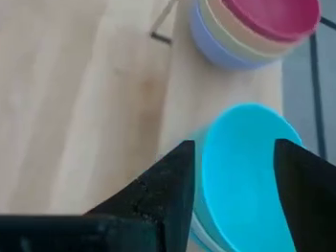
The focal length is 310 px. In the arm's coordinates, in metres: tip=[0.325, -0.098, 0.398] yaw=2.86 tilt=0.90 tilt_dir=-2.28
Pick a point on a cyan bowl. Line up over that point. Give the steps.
Cyan bowl: pixel (245, 182)
Where the gripper would land: (78, 218)
Gap right in the picture: about 0.165 m
Gap up in the picture: about 0.038 m
Picture right, in the arm's axes = (cos(yaw), sin(yaw)) = (cos(2.86), sin(2.86)) = (-0.961, 0.278)
Picture up, in the arm's axes = (-sin(yaw), cos(yaw)) = (-0.278, -0.961)
Move = gap right * picture right + gap up * picture up = 0.165 * (-0.961, 0.278) + 0.038 * (-0.278, -0.961) = (-0.169, 0.009) m
Target = tip + move = (0.325, -0.098) + (-0.169, 0.009) = (0.156, -0.089) m
Distance to move = sqrt((-0.169)^2 + 0.009^2) = 0.169 m
Lined up to begin with (within 0.02 m)? 0.169 >= 0.02, so no
